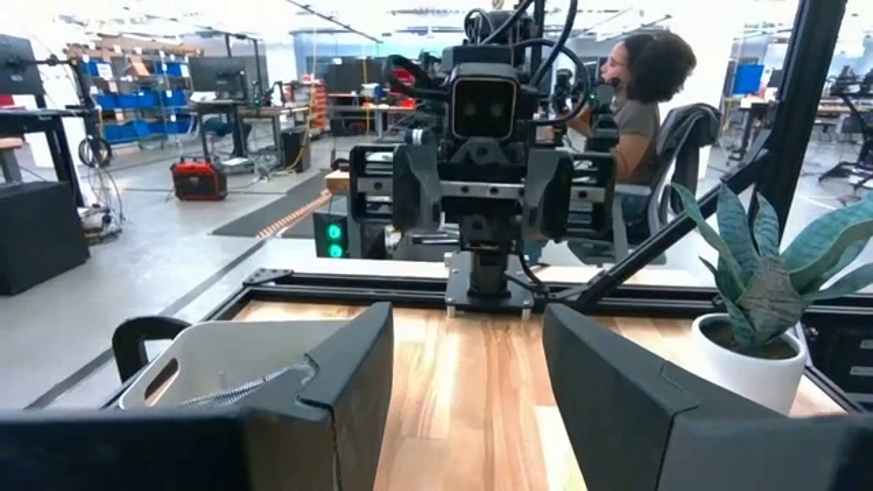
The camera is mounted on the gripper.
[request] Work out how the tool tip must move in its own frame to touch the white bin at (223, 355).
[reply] 0.228 metres to the left / 0.195 metres down / 0.279 metres forward
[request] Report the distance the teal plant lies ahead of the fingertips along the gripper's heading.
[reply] 0.260 metres
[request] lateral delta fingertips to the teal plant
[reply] 0.284 metres to the right
